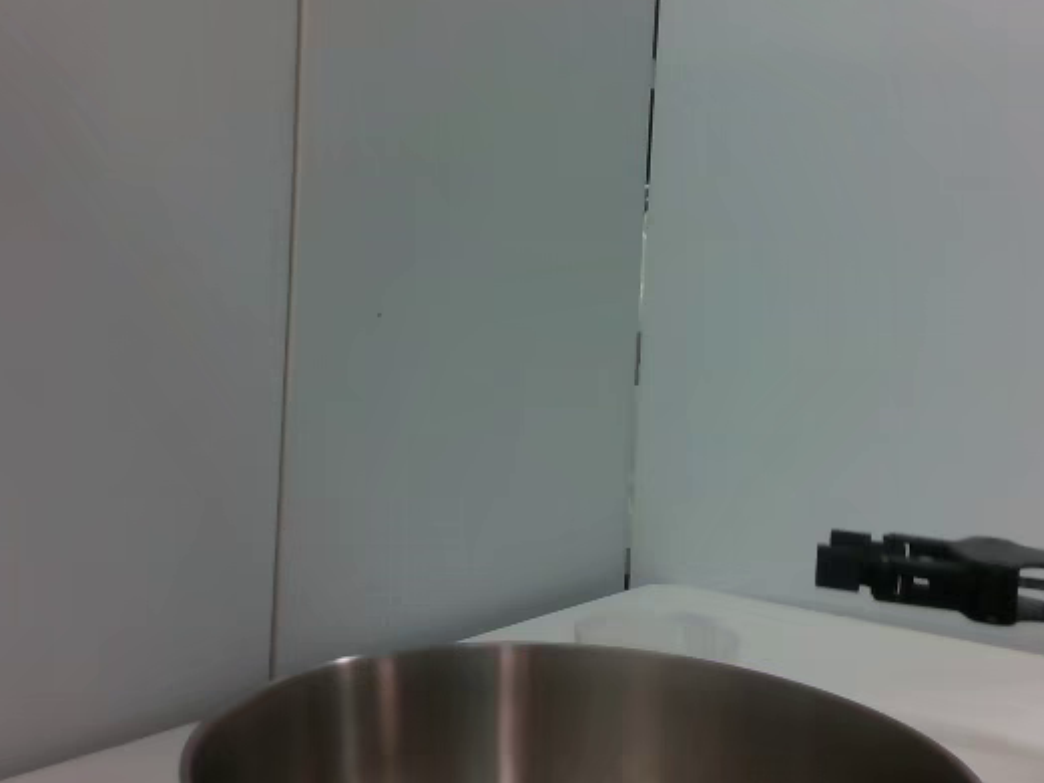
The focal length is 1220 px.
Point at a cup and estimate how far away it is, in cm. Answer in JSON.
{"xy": [655, 625], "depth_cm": 80.3}
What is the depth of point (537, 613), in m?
0.873
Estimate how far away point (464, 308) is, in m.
0.782
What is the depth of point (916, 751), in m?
0.370
